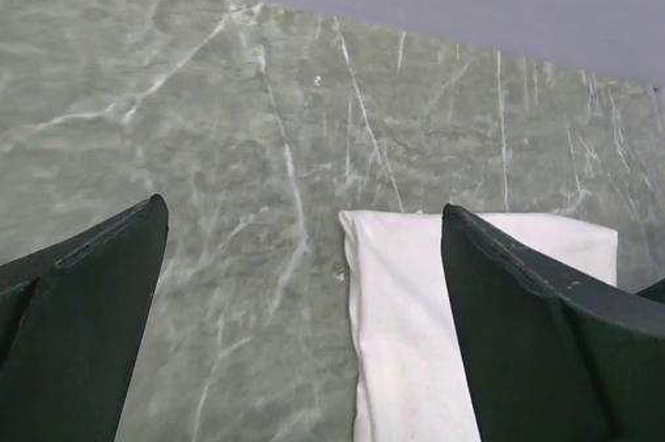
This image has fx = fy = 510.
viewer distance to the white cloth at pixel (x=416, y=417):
16.3 inches
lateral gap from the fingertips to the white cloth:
Right 3.2 inches
